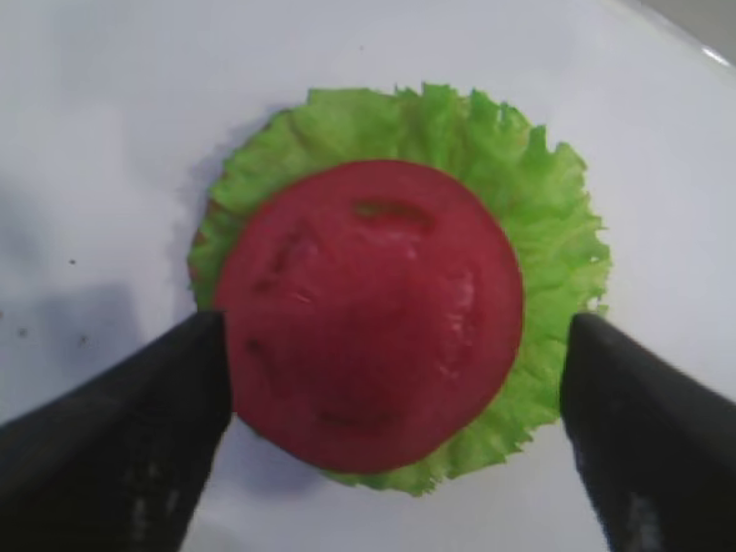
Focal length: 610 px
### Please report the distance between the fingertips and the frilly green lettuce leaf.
7.1 centimetres

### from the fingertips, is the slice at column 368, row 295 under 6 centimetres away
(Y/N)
Y

